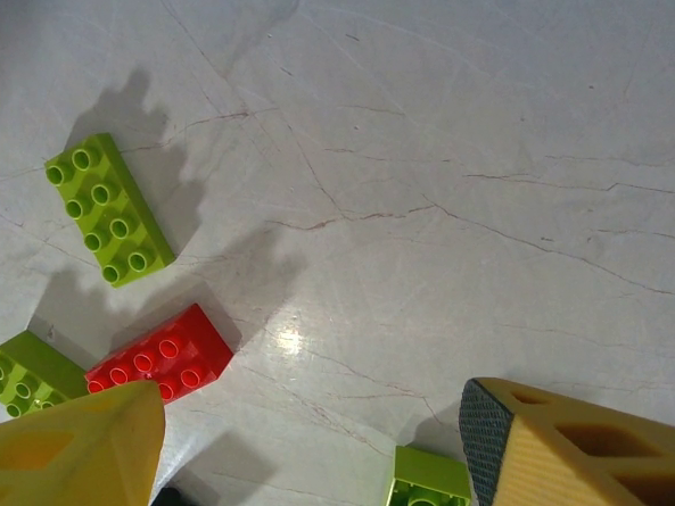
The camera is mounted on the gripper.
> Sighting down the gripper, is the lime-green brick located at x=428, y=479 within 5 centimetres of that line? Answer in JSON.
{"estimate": false}
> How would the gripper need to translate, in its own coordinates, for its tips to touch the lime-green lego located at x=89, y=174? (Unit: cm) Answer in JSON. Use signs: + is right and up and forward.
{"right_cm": -9.4, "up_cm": 1.2, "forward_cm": 11.4}
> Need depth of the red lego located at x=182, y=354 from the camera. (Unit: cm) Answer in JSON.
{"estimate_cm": 19.5}
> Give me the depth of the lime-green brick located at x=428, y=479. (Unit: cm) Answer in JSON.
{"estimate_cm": 18.5}
